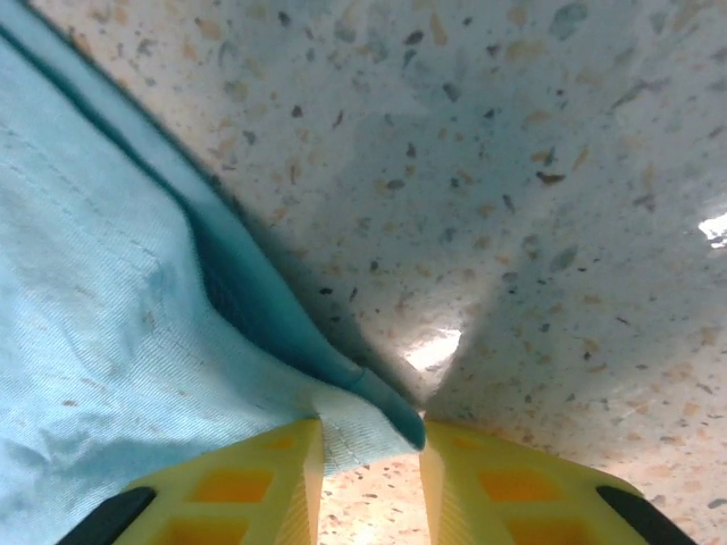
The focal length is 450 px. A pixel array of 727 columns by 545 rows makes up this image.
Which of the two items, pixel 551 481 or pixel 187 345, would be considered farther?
pixel 187 345

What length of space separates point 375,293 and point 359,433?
31 mm

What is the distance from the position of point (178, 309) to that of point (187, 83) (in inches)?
1.60

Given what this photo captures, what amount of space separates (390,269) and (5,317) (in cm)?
9.0

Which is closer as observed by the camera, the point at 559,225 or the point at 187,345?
the point at 559,225

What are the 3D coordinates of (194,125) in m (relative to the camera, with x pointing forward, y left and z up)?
(0.069, 0.027, 0.024)

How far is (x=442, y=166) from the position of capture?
62 millimetres

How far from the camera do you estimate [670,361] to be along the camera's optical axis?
69 millimetres

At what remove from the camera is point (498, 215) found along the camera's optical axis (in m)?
0.064

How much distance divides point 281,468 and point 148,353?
0.042 m

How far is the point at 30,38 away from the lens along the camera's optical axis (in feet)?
0.222

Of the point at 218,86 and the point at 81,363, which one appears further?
the point at 81,363

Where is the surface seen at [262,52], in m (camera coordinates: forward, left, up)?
(0.061, 0.014, 0.031)

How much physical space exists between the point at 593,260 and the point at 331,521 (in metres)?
0.095

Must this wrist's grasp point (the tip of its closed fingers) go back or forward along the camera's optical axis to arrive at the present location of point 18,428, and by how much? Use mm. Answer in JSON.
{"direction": "forward", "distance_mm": 29}

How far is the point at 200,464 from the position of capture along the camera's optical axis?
0.232 ft

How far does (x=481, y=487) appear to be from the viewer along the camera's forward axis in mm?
63

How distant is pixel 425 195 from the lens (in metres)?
0.065

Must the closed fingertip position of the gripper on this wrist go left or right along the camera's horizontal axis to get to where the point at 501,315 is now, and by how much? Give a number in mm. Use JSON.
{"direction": "right", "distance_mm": 21}

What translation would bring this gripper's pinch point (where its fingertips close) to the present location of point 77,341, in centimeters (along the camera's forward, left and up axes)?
(0.4, 6.5, 2.0)

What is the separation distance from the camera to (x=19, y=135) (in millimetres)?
75

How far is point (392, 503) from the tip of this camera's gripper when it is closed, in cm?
2.4

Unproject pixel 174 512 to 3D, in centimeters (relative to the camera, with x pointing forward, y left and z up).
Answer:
(5.8, 2.5, -3.1)

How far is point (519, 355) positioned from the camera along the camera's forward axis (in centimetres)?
7.5

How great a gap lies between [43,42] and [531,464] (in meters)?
0.100
